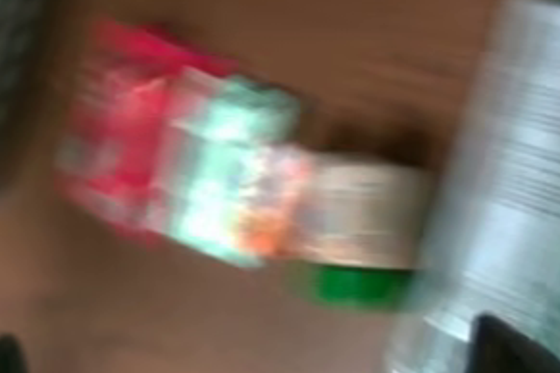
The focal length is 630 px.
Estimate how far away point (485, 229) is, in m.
0.36
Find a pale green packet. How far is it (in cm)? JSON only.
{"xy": [245, 122], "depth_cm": 45.7}
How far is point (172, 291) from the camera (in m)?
0.51
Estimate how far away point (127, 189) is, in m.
0.52
